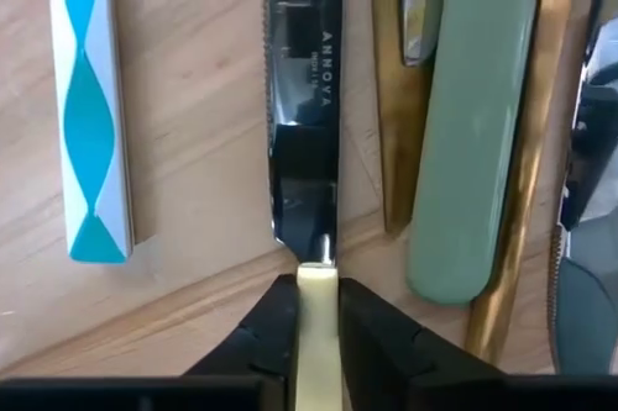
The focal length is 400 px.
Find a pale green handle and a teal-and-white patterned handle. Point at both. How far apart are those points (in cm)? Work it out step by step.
Pale green handle: pixel (467, 162), depth: about 8.2 cm
Teal-and-white patterned handle: pixel (90, 124), depth: about 8.2 cm
Difference across the image: about 7.8 cm
Depth difference = 8.2 - 8.2 = 0.0 cm
Distance = sqrt(difference across the image^2 + depth difference^2) = sqrt(7.8^2 + 0.0^2) = 7.8 cm
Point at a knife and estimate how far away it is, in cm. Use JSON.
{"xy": [303, 124], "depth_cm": 8.3}
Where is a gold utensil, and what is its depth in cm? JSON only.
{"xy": [529, 185], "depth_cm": 8.7}
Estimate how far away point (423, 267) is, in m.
0.093
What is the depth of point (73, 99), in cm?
8.0
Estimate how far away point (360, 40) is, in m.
0.080
